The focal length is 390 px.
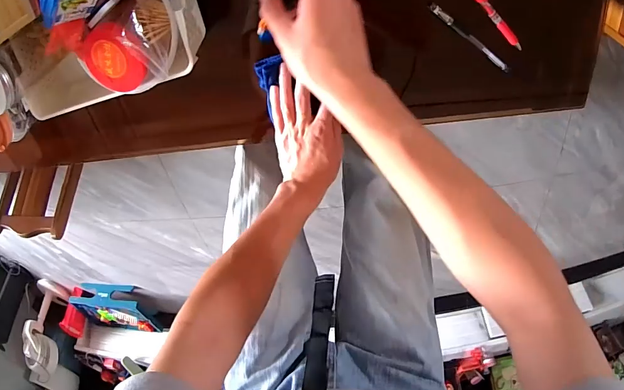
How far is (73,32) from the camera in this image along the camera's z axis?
1.086 ft

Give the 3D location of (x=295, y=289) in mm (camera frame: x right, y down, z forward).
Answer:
(-29, 150, 604)

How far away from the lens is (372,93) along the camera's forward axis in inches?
11.50

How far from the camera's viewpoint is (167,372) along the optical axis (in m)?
0.291

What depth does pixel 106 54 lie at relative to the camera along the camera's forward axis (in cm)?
35.4

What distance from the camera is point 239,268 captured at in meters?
0.385

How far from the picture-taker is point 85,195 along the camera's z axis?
163.1cm

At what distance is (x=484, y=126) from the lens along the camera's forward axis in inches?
46.98

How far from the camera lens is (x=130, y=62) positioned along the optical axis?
14.23 inches

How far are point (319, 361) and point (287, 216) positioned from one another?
0.190 metres

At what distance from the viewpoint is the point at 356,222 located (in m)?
0.664

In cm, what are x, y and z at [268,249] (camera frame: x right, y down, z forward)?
(-4.9, 6.1, 43.0)

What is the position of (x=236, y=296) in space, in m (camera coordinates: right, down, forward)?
(-0.077, 0.101, 0.371)
